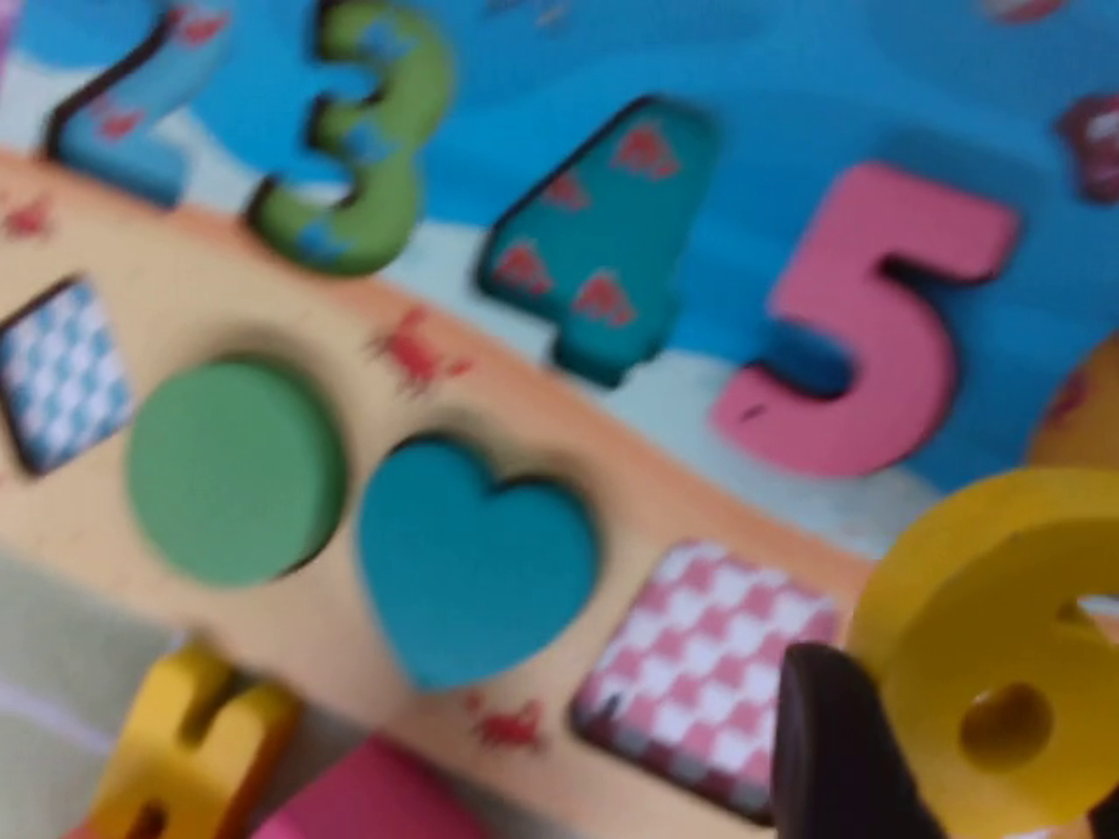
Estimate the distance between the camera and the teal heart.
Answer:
around 0.142 m
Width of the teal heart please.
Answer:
around 0.033 m
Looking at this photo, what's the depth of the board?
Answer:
around 0.140 m
